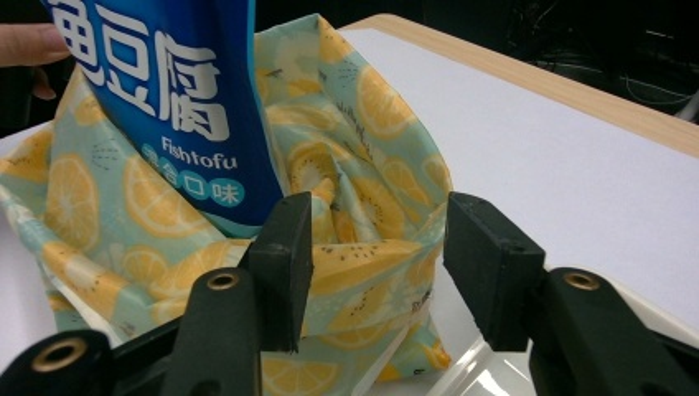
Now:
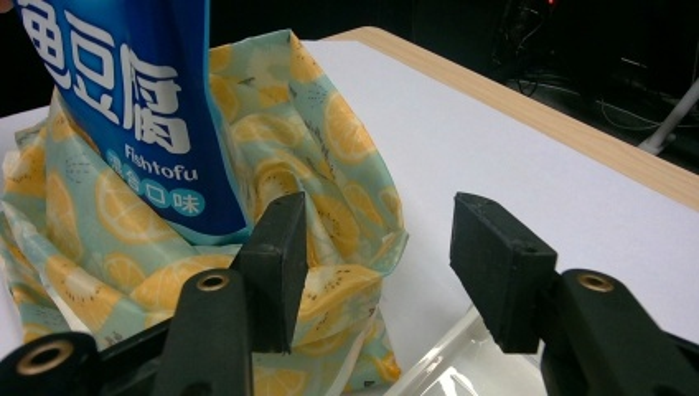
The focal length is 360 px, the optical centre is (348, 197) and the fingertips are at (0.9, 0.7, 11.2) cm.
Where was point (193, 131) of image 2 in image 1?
[232, 116]
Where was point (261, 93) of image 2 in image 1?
[290, 84]
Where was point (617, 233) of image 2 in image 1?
[665, 208]
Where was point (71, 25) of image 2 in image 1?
[103, 18]
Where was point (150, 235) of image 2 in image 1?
[181, 228]
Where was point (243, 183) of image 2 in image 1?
[281, 169]
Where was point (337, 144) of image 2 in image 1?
[372, 120]
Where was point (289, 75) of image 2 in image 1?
[318, 59]
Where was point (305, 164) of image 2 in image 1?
[343, 146]
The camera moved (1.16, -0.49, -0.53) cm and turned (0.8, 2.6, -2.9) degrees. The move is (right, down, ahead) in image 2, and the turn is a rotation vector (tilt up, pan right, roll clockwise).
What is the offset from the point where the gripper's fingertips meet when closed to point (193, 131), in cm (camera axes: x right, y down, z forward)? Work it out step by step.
Match in image 1: (232, 116)
Lens distortion: small
Corrected for the turn = (232, 116) rotated by (-0.8, -2.6, 2.9) degrees = (218, 114)
Parallax in x = 218 - 193 = 25 px
Pixels from centre = 218 - 348 = -130 px
Depth = (focal length * move right - pixels from centre * move ahead) / parallax = (360 * 1.16 - (-130) * (-0.53)) / 25 = (417.6 - 68.9) / 25 = 348.7 / 25 = 13.9 cm
Right of the camera = (x - centre x) * depth / focal length = (193 - 348) * 13.9 / 360 = -6.0 cm
Down from the camera = (y - centre y) * depth / focal length = (131 - 197) * 13.9 / 360 = -2.5 cm
Offset = (right, down, depth) - fingertips = (-6.0, -2.5, 13.9) - (0.9, 0.7, 11.2) = (-6.9, -3.2, 2.7) cm
Between the fingers? no
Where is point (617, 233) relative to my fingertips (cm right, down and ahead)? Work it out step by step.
Match in image 1: (665, 208)
Lens distortion: small, but there's too little parallax to triangulate reliably
Depth by eye: about 27.8 cm
Right of the camera: about 21.0 cm
Down from the camera: about 2.8 cm
Offset = (right, down, depth) - fingertips = (21.0, 2.8, 27.8) - (0.9, 0.7, 11.2) = (20.1, 2.1, 16.6) cm
Between the fingers? no
